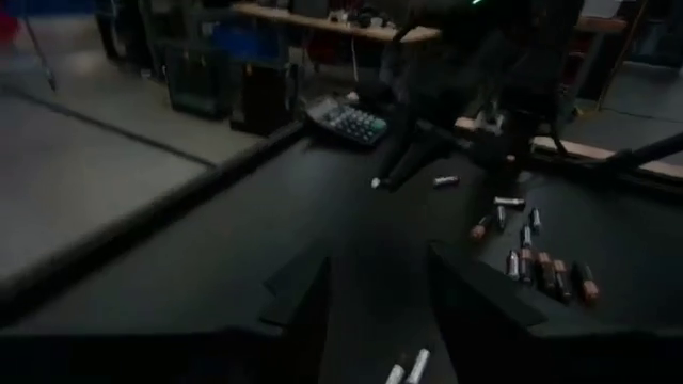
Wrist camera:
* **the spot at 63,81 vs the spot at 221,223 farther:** The spot at 63,81
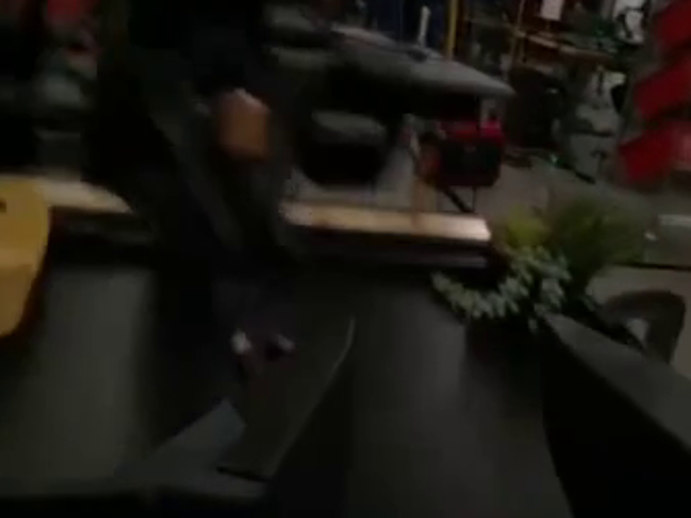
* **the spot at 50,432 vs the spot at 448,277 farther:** The spot at 448,277
